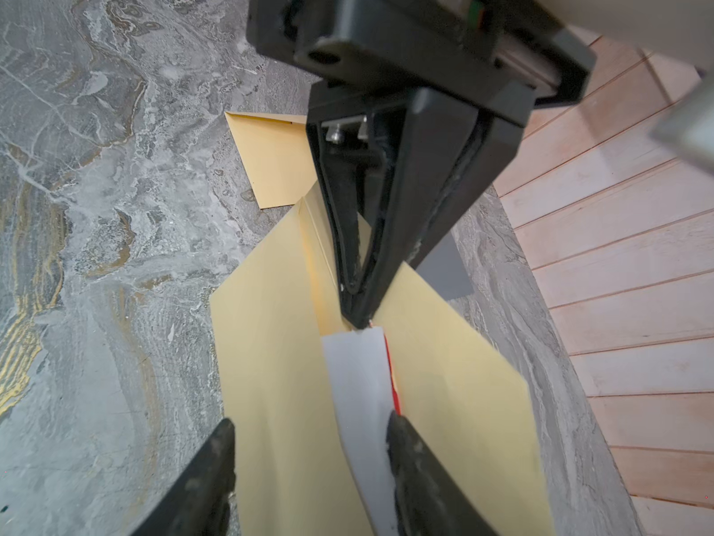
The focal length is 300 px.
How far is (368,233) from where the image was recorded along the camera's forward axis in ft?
0.419

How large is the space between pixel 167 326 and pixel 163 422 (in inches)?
2.39

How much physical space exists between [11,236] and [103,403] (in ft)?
0.389

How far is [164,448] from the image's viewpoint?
18.2 centimetres

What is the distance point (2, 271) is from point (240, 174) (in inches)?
7.35

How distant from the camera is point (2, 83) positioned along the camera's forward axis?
18.6 cm

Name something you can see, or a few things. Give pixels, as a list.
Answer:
- letter paper (357, 385)

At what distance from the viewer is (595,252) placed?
1.775 ft

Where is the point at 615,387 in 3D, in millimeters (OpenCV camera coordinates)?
(400, 174, 534)

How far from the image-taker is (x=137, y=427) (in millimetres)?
176

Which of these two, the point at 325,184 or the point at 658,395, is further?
the point at 658,395

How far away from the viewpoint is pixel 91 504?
0.153m

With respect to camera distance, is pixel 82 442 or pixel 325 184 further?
pixel 82 442

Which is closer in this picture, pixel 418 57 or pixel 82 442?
pixel 418 57

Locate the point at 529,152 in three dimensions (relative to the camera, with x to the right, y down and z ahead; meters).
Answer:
(0.310, -0.198, 0.595)

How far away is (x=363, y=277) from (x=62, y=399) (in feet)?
0.650

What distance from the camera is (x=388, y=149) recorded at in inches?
3.56

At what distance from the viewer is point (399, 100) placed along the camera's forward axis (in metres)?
0.080
